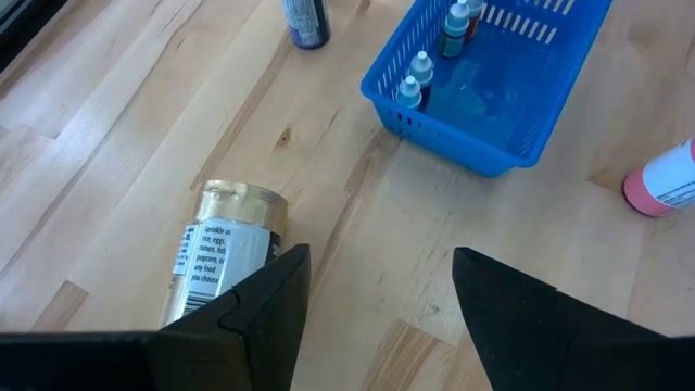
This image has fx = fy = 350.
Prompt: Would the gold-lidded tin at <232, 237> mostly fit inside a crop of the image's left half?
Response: yes

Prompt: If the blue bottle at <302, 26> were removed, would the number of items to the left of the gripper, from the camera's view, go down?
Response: yes

